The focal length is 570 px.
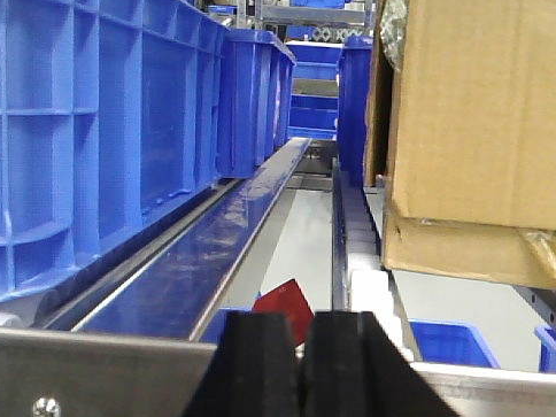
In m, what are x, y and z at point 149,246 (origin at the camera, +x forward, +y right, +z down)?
(0.376, -0.085, 0.025)

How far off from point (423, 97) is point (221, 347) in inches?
9.58

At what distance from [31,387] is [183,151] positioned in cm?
32.0

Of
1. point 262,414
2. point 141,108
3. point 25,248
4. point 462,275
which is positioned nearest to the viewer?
point 262,414

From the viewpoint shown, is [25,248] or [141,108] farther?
[141,108]

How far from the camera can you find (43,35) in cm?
24.9

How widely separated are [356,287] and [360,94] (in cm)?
37.3

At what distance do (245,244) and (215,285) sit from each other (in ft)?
0.304

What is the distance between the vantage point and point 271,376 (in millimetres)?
90

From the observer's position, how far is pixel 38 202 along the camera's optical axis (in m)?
0.264

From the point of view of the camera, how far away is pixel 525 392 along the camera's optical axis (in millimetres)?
188

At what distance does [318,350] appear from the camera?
0.098 metres

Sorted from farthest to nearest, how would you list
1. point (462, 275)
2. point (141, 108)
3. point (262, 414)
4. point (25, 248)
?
point (141, 108), point (462, 275), point (25, 248), point (262, 414)

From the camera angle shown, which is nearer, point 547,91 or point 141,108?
point 547,91

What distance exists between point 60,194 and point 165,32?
0.180m

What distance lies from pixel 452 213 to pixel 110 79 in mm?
208

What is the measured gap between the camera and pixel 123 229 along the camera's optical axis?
35.4cm

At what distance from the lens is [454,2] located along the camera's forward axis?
299 mm

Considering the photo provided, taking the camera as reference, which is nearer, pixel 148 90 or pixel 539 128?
pixel 539 128

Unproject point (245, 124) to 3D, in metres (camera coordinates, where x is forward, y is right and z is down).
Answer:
(0.649, -0.038, -0.097)

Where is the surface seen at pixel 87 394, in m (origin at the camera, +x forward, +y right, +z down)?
(0.194, -0.064, 0.063)

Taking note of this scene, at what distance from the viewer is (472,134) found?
0.307m

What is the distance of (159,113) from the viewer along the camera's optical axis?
0.417 m
